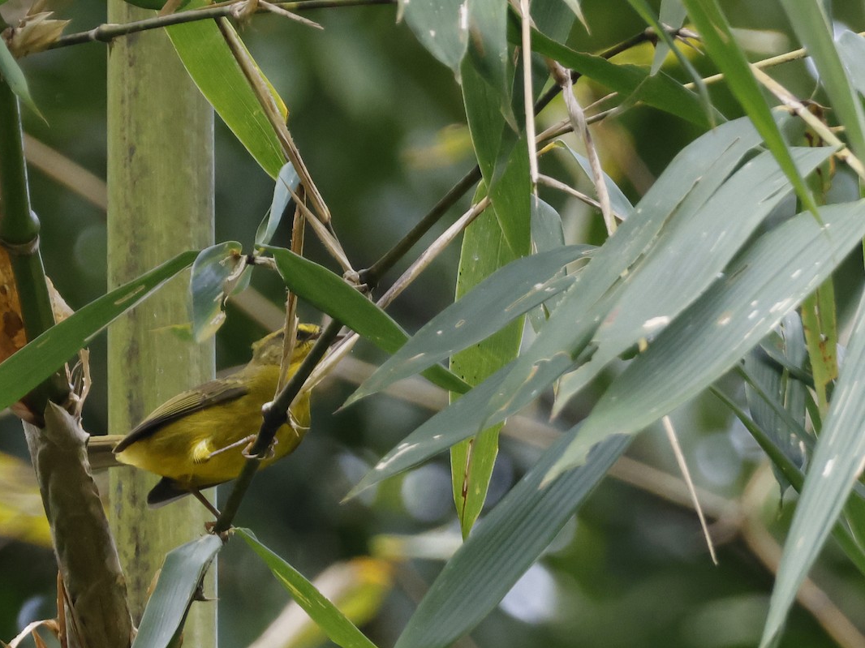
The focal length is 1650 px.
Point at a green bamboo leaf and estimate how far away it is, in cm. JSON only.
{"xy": [574, 306], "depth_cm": 53.2}
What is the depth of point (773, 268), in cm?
52.8
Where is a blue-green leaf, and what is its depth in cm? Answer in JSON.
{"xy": [213, 286], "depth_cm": 57.6}
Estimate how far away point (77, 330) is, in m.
0.586
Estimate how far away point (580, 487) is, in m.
0.571
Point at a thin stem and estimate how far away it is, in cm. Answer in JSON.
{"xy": [273, 425], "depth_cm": 61.2}
